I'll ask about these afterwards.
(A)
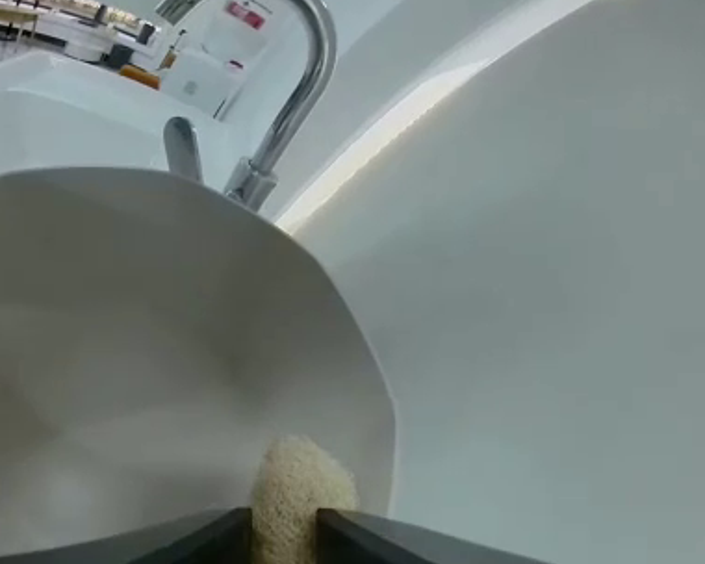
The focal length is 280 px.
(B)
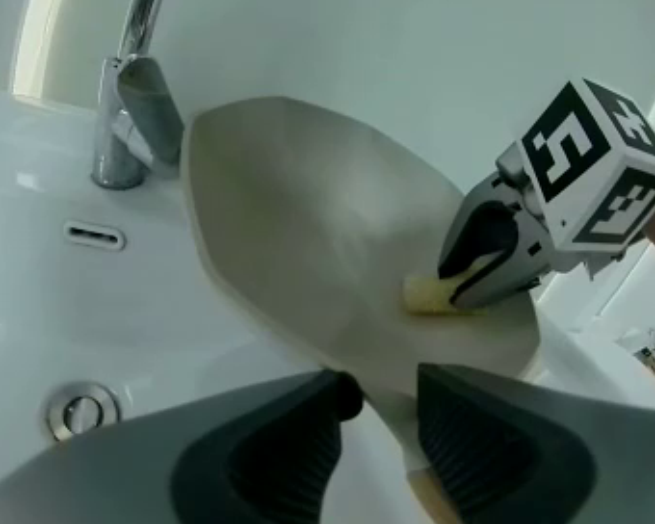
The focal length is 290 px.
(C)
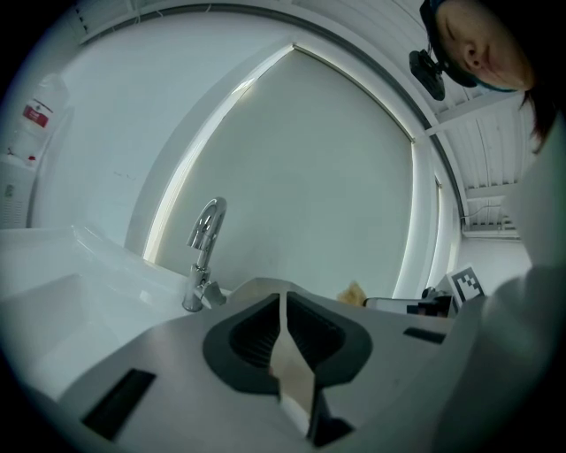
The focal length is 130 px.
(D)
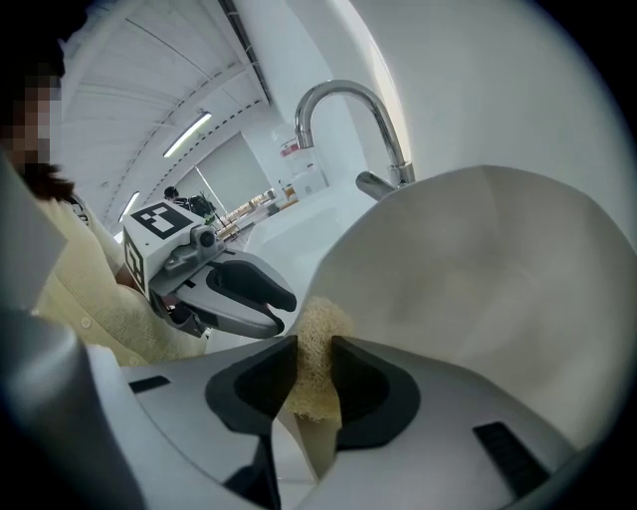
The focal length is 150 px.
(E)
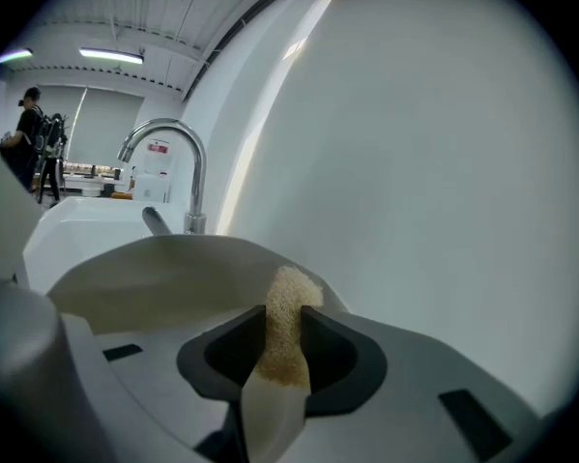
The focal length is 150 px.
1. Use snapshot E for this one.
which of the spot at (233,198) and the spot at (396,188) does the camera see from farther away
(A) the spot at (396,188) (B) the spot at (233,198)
B
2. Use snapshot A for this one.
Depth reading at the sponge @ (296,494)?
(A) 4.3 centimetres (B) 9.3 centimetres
B
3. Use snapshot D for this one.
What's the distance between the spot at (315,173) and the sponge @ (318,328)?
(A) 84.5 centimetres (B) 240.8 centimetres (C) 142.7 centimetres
C
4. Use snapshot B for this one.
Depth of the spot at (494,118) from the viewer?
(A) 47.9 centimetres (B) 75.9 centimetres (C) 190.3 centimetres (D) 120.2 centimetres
A
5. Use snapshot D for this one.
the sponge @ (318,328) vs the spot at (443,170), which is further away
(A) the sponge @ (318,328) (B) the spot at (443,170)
B
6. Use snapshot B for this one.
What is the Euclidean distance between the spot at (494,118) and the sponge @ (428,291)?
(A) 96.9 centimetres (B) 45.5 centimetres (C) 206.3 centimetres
B
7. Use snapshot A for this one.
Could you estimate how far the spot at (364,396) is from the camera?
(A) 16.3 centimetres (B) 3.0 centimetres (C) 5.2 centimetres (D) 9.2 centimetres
A
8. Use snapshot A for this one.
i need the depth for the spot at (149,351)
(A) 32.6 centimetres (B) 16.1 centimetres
B
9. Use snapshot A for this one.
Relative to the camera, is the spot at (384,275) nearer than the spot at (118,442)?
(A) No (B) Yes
A
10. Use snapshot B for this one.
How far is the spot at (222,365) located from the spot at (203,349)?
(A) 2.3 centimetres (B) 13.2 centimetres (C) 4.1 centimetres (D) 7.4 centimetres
A
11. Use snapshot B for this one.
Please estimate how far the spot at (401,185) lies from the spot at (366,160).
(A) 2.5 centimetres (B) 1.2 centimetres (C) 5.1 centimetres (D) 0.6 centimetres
C
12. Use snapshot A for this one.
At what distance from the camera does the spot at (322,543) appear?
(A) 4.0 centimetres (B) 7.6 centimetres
B
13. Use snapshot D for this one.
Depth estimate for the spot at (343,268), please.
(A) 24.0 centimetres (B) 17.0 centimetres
B
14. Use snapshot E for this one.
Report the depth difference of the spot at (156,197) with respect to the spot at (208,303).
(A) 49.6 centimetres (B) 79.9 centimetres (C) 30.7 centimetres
B
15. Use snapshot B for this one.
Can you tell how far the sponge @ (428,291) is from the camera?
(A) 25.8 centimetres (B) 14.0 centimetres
A
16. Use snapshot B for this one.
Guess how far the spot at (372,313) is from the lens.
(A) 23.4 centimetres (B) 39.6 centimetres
A
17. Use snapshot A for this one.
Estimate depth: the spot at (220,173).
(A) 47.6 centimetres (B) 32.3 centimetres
A
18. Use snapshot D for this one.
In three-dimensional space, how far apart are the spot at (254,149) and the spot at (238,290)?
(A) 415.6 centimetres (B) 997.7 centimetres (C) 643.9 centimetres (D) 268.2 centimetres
A
